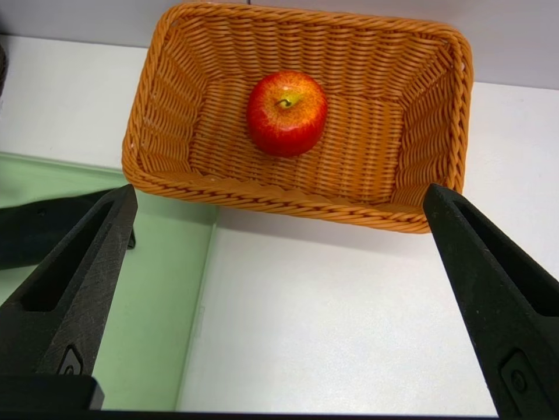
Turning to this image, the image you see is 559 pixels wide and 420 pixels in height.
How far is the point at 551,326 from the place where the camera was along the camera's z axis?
73 millimetres

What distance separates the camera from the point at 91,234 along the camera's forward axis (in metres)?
0.092

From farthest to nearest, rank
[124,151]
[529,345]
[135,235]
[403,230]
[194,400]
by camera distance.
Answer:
1. [135,235]
2. [194,400]
3. [124,151]
4. [403,230]
5. [529,345]

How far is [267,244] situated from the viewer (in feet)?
1.318

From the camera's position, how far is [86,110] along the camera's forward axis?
17.48 inches

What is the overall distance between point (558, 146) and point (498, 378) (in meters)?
0.434

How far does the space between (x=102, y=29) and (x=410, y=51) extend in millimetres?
351

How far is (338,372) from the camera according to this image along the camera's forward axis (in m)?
0.371

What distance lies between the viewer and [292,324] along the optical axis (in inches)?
15.04

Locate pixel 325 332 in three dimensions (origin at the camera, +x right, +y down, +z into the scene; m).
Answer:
(0.045, 0.122, 0.380)

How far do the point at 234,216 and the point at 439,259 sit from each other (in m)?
0.216

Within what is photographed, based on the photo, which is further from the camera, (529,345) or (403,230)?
(403,230)

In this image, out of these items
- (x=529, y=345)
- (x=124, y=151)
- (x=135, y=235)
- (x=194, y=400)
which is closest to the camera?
(x=529, y=345)

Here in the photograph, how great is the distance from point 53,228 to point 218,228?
0.170 meters

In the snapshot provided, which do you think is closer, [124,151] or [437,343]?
[124,151]

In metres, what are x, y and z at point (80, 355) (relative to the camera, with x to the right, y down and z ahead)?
(-0.041, 0.030, 0.075)

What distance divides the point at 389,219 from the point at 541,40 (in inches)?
9.29

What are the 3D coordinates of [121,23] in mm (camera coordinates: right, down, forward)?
(-183, -217, 424)

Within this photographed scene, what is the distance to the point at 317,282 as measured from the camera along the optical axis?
0.392 metres

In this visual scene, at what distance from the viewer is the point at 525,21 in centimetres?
35.5

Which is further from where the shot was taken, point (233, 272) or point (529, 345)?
point (233, 272)

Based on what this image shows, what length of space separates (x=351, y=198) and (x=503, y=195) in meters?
0.160

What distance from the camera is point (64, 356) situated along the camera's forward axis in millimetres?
67
